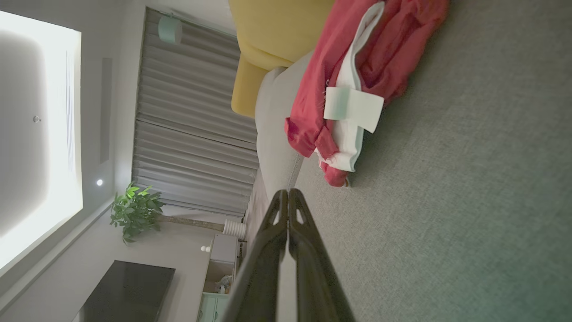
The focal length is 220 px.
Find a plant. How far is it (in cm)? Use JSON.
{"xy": [136, 210], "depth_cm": 303.7}
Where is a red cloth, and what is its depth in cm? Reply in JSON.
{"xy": [388, 57], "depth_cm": 16.2}
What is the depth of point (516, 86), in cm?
10.4
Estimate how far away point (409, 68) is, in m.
0.158
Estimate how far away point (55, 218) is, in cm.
256.6
